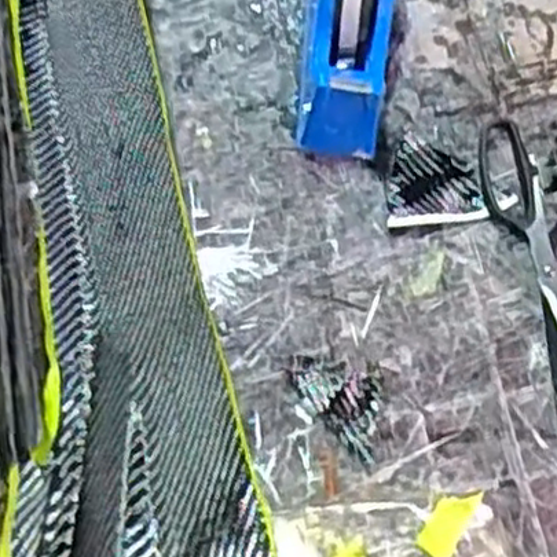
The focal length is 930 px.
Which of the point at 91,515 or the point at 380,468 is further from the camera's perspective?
the point at 380,468

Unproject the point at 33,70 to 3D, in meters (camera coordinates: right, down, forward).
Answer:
(-0.182, -0.156, 0.700)

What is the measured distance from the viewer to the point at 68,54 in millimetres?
689

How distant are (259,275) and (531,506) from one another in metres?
0.237

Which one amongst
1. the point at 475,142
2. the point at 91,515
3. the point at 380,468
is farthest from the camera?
the point at 475,142

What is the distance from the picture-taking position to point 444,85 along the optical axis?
709mm

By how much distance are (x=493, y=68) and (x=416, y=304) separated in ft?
0.679

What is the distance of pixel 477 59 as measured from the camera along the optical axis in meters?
0.718

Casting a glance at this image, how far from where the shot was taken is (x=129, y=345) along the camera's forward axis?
0.567 m

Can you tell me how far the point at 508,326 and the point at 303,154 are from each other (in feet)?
0.642

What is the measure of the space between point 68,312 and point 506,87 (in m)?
0.370

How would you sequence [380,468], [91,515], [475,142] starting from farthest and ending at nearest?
[475,142], [380,468], [91,515]

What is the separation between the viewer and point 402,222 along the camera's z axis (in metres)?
0.671

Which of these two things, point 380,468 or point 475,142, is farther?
point 475,142

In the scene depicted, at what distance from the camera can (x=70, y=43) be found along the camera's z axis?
690 mm

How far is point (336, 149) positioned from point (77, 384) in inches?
9.97

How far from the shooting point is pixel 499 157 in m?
0.689

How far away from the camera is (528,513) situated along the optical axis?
599mm

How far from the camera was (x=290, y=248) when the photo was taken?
2.200 feet

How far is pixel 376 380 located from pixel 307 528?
0.533 feet

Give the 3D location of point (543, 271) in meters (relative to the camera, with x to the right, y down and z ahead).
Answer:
(0.189, -0.005, 0.656)

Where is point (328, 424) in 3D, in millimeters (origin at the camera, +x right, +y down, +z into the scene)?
(33, 95, 626)
